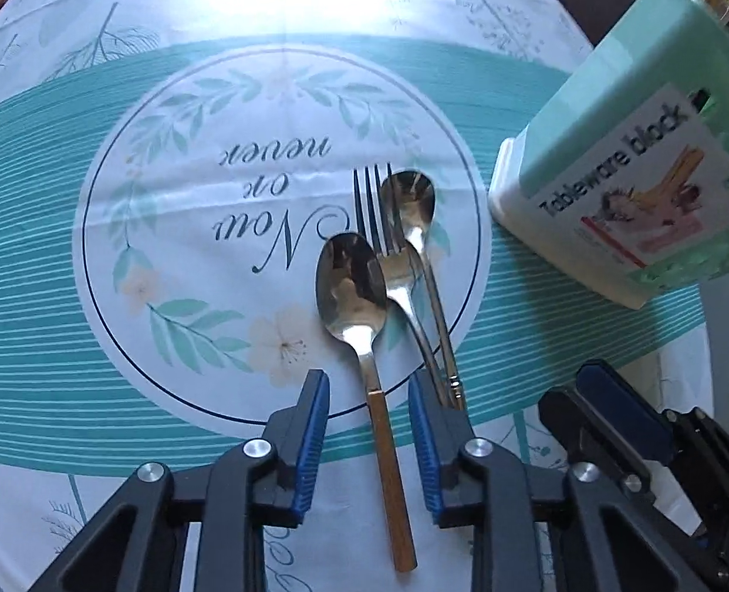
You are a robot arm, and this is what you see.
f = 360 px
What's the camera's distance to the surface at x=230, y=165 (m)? Approx. 0.130 m
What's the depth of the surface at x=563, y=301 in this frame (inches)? Approx. 5.9 in
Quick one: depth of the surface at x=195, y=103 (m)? Approx. 0.133 m
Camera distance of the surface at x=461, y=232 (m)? Approx. 0.146 m
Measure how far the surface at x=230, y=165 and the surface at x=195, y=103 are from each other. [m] Approx. 0.041 m
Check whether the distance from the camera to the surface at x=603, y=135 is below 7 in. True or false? True
